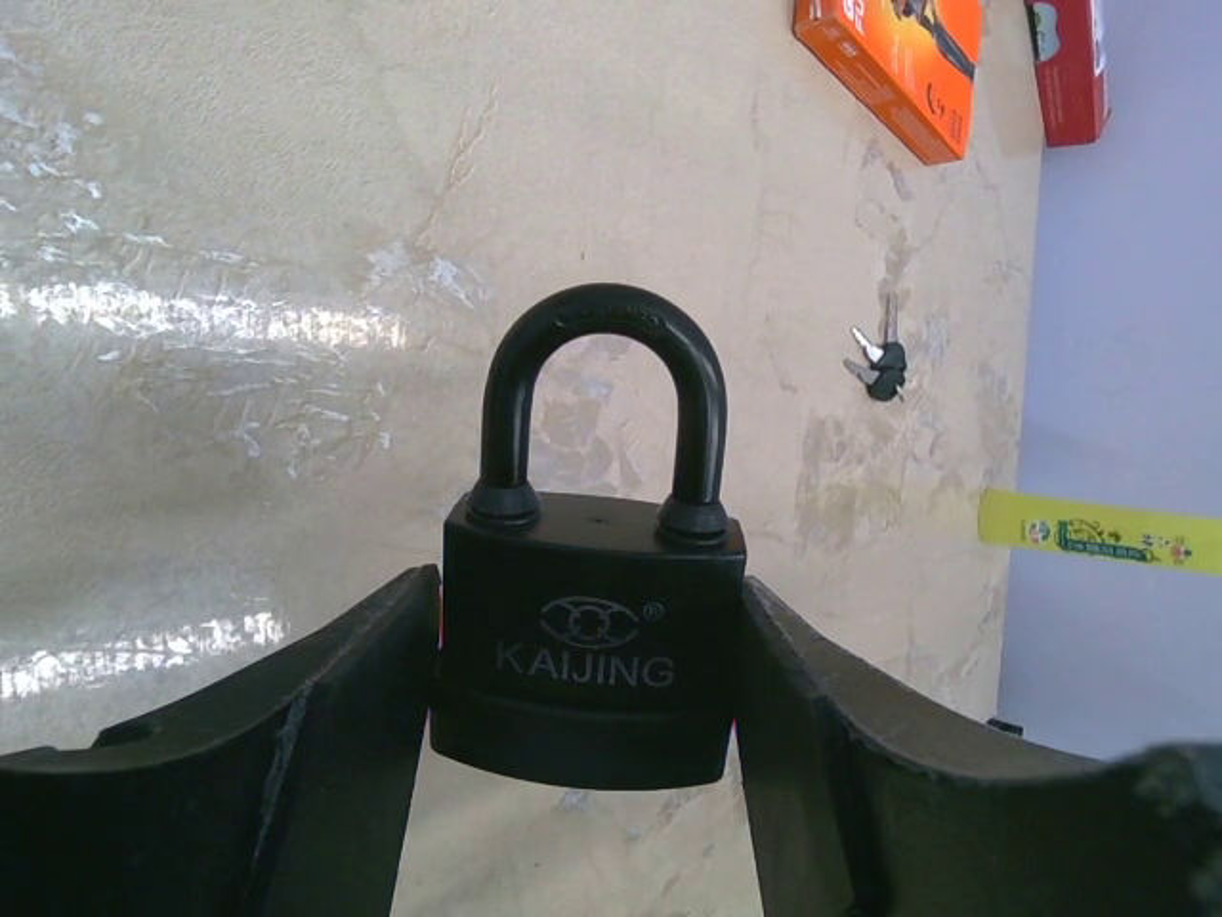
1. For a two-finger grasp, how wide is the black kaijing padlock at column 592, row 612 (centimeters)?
5 centimeters.
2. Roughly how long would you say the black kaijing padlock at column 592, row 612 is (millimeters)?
85 millimeters.
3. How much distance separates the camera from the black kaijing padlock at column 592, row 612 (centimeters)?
12 centimeters.
